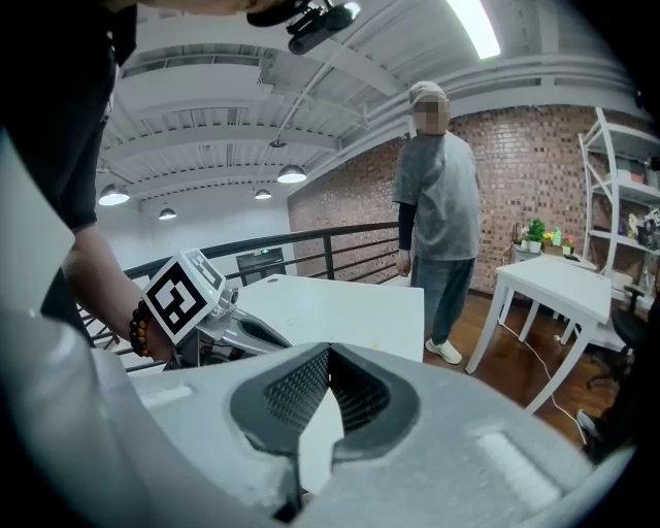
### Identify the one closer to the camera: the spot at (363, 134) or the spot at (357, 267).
spot at (363, 134)

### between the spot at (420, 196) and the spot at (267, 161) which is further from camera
spot at (267, 161)

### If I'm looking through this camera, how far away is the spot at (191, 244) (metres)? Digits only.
4.2

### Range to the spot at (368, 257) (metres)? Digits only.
3.2

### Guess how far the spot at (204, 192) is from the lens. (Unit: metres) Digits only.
4.1

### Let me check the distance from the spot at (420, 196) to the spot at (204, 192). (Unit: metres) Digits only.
6.3

